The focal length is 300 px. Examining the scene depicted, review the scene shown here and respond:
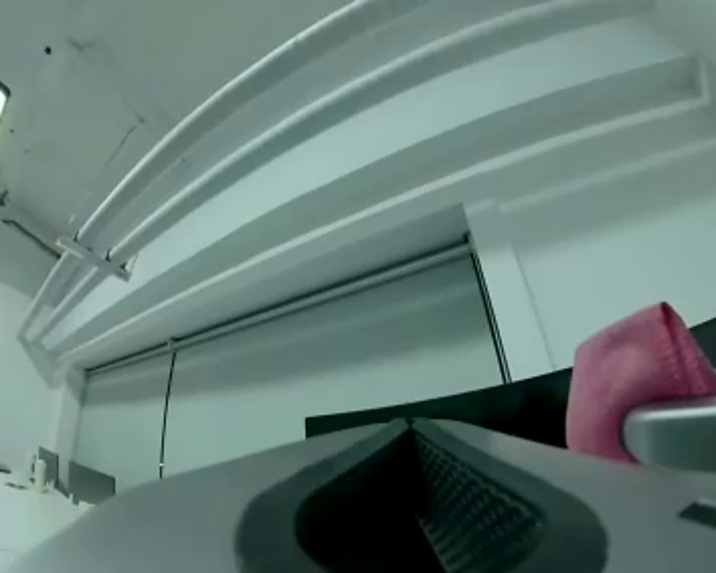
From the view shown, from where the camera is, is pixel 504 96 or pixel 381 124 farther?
pixel 381 124

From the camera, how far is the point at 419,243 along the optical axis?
1024mm

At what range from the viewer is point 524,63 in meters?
0.803

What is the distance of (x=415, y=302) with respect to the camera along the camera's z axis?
104.6 cm

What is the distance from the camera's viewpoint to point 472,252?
98.3 centimetres

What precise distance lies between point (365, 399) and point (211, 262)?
3.190 feet

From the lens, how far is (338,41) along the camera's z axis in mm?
633

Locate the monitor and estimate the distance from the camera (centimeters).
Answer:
(425, 407), 36.4 centimeters

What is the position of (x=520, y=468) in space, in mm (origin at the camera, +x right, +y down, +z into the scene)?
(41, 49, 67)

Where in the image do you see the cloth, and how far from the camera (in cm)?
(632, 375), 9.5 cm

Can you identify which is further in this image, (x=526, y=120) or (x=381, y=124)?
(x=381, y=124)

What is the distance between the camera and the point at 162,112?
1849mm

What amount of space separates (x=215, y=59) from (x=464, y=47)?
5.649ft

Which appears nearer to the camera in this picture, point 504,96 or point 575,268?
point 575,268

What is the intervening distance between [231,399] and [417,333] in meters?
0.932

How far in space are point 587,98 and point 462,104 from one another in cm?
41.5

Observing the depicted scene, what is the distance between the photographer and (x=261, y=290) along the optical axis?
1.291m

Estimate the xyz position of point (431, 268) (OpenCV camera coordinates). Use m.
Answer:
(0.262, -0.064, 1.063)

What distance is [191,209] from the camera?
114.5cm
